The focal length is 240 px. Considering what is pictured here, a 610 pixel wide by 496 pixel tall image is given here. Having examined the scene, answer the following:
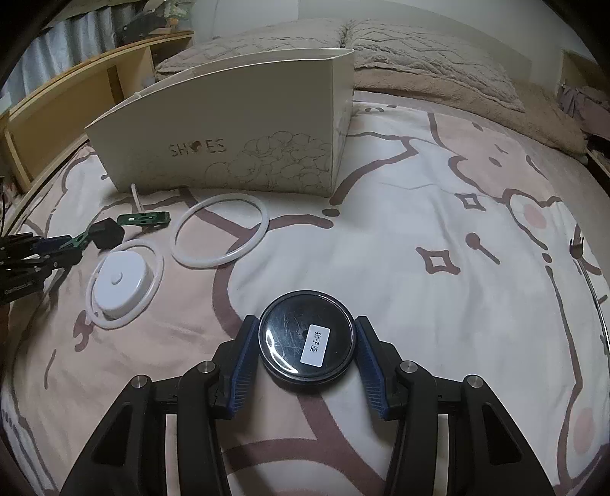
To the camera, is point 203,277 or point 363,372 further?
point 203,277

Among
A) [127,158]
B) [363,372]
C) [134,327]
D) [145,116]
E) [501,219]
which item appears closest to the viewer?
[363,372]

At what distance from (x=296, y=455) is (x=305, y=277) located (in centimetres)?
9.7

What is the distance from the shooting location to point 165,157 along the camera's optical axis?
0.601 ft

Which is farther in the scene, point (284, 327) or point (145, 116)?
point (145, 116)

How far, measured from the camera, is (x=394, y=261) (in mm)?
144

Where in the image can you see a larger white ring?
(227, 198)

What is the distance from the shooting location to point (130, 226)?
7.17 inches

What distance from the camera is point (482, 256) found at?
0.143m

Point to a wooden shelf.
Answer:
(76, 103)

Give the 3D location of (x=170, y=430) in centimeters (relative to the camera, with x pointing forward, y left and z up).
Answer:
(7.7, 6.6, -8.1)

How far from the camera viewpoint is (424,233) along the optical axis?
158 mm

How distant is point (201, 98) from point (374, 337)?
0.627 feet

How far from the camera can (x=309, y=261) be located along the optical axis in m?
0.146

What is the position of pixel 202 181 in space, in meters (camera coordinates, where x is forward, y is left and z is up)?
(0.202, 0.101, 0.078)

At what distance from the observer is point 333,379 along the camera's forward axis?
0.329 ft

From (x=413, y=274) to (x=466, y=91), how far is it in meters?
0.762

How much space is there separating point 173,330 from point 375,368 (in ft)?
0.360

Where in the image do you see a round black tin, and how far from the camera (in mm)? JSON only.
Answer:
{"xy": [289, 336], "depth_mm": 103}

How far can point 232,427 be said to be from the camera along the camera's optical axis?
8.5 centimetres
